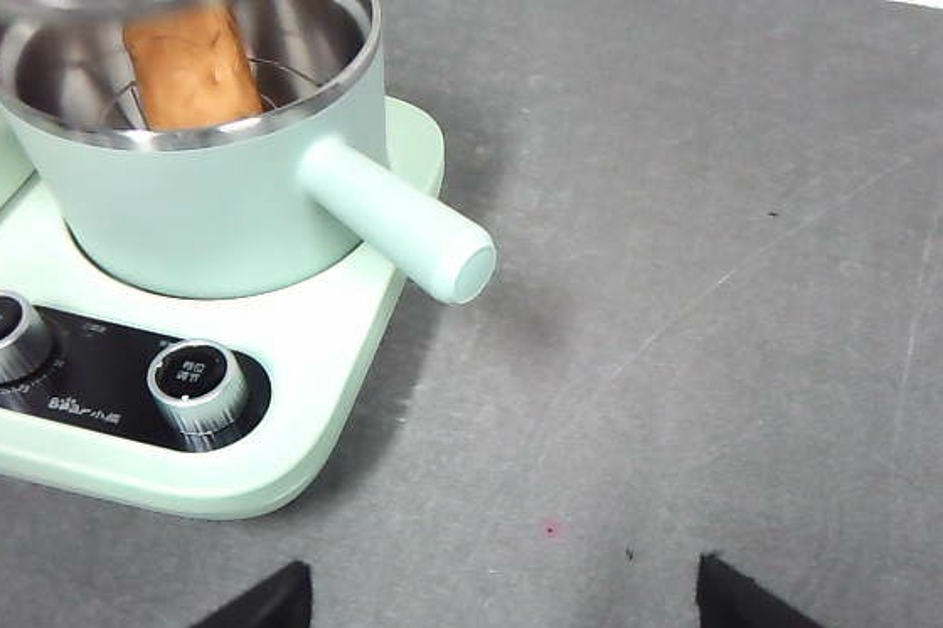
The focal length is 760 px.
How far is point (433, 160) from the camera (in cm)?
40.2
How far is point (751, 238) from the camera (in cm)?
46.3
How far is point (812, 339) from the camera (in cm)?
42.0
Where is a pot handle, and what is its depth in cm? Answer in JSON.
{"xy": [435, 244], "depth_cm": 27.6}
